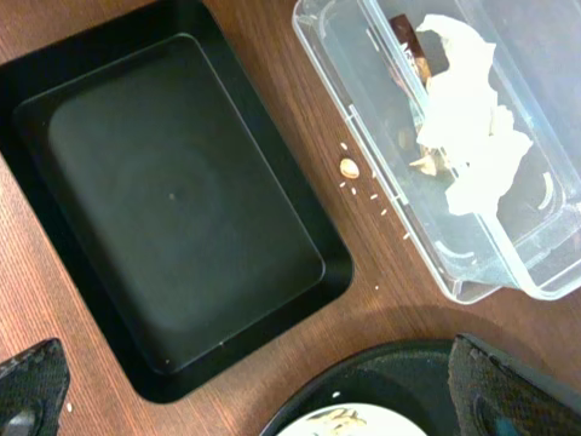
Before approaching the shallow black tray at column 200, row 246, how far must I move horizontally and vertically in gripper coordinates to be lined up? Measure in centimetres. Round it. 5 cm left and 9 cm down
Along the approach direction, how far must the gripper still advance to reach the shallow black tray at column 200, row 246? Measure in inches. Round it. around 8 in
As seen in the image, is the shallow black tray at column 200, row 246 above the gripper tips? yes
